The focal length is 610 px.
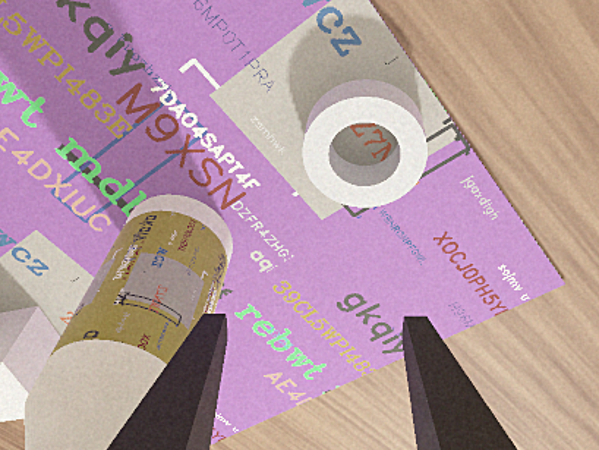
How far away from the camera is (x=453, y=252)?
0.32 meters

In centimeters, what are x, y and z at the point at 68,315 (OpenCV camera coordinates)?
(-14.0, 5.5, 36.9)

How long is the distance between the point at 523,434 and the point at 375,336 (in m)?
0.14

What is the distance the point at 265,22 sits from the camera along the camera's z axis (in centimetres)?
25.6

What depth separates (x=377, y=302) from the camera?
34.1 cm

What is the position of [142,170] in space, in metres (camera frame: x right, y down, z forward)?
(-0.078, -0.027, 0.305)

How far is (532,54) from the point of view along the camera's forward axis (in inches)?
10.08

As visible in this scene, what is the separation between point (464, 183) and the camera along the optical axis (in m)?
0.29

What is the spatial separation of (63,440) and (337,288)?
0.561ft

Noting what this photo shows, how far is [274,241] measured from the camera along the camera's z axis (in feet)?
1.06

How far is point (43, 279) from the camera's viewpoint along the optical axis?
35.4 cm

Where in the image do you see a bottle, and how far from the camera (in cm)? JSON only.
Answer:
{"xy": [113, 355], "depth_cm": 22.3}

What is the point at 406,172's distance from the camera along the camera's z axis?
0.27 metres
